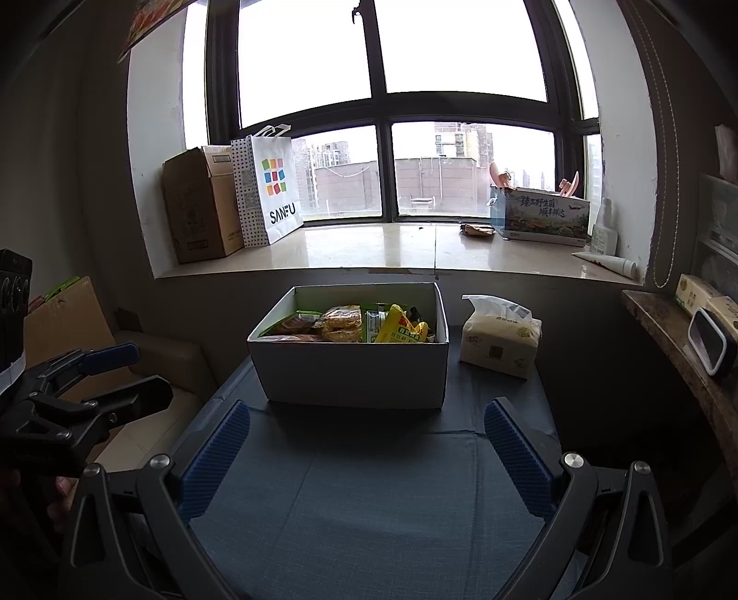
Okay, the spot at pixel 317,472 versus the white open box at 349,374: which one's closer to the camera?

the spot at pixel 317,472

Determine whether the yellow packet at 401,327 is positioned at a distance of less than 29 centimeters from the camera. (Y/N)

N

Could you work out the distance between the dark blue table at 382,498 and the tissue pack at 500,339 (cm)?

Looks like 30.7 centimeters.

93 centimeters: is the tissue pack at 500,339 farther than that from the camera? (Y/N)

N

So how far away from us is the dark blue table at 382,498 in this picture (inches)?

Around 11.3 inches.

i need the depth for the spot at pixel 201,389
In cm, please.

I'd say 88.4 centimeters.

